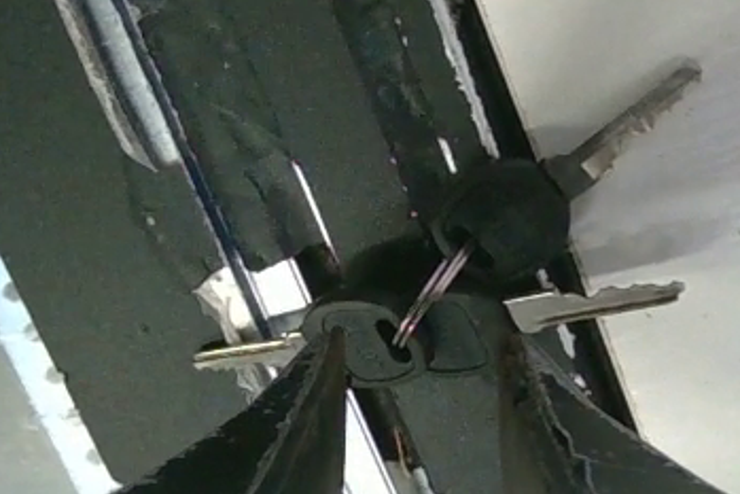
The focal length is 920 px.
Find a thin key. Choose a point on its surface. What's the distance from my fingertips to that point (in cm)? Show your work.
Where the fingertips would meet: at (420, 350), depth ≈ 15.0 cm
Thin key: at (550, 308), depth ≈ 16.7 cm
Ahead = object depth − fingertip depth = 16.7 − 15.0 = 1.7 cm
Right of the fingertips ≈ 2.3 cm
Down from the fingertips ≈ -0.6 cm
Total distance = √(ahead² + right² + down²) = √(1.7² + 2.3² + (-0.6)²) = 2.9 cm
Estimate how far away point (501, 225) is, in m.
0.16
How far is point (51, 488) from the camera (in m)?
0.22
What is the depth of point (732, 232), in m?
0.16
